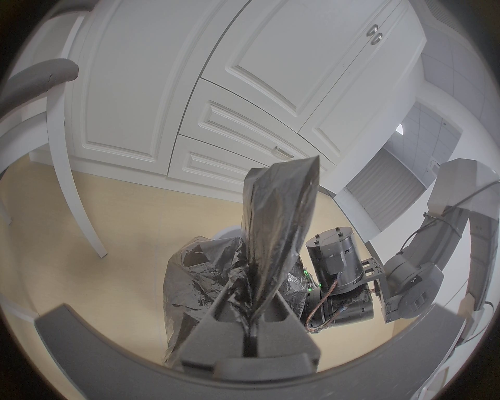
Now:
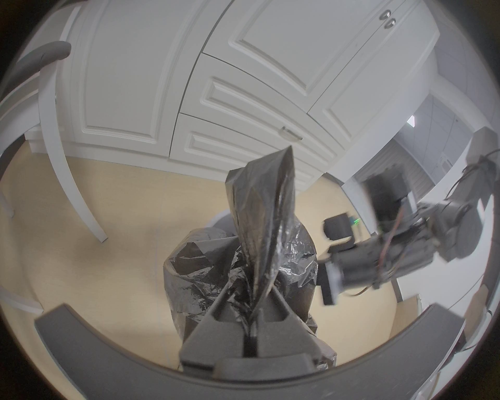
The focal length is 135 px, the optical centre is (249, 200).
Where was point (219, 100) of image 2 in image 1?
[215, 122]
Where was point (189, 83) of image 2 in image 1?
[188, 107]
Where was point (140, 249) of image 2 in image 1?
[140, 265]
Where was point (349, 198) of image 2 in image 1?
[342, 209]
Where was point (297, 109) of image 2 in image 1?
[288, 130]
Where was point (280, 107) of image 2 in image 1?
[272, 128]
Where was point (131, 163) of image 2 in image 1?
[129, 180]
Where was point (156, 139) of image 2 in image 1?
[156, 158]
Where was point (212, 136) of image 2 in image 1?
[209, 156]
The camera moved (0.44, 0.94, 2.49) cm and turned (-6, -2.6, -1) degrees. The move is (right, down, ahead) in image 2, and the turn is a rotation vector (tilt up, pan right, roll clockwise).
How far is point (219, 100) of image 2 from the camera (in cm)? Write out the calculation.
In image 1: (215, 122)
Lens distortion: too large to triangulate
Depth: about 33.6 cm
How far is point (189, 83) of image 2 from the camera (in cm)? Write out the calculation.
In image 1: (188, 107)
Lens distortion: too large to triangulate
Depth: about 27.6 cm
